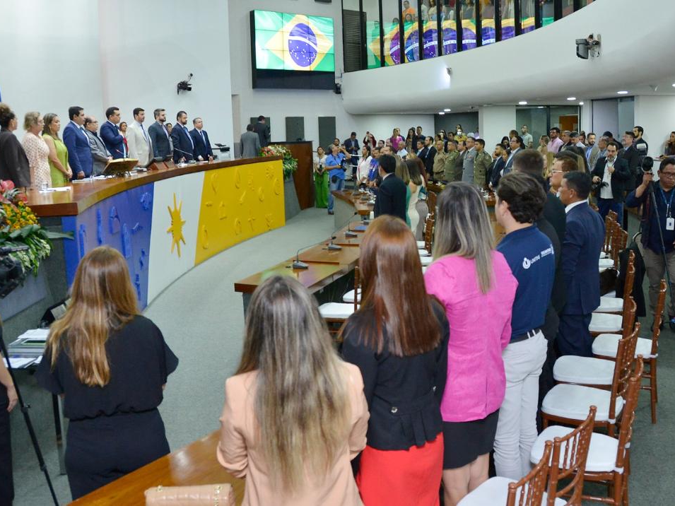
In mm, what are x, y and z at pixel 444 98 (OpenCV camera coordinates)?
(2821, -4080, 19632)

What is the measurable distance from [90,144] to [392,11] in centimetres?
1700

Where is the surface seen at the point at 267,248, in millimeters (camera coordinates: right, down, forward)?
(-1074, -70, 11496)

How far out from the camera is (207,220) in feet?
34.4

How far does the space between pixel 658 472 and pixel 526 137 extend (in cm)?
1523

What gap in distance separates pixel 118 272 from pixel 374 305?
36.1 inches

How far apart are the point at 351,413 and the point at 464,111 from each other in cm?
2434

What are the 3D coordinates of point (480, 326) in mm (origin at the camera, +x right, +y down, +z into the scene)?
(523, 268, 2719)

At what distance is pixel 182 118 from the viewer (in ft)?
39.5

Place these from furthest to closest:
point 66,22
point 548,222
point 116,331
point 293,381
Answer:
1. point 66,22
2. point 548,222
3. point 116,331
4. point 293,381

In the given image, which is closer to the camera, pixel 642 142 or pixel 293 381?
pixel 293 381

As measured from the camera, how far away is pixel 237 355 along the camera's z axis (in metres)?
6.01

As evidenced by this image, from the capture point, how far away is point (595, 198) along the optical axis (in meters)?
10.8

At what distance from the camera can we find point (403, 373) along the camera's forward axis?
2370mm

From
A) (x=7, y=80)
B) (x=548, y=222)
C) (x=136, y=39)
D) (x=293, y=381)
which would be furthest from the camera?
(x=136, y=39)

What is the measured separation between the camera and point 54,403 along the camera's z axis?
3866mm

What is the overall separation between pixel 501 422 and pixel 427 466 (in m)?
0.81

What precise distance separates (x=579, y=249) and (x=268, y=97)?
18977 mm

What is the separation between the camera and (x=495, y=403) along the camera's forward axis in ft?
9.24

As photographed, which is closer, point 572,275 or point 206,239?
point 572,275

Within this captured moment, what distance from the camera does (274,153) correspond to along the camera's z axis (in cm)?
1543

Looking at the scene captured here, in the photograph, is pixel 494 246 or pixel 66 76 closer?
pixel 494 246

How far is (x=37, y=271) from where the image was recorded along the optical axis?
179 inches
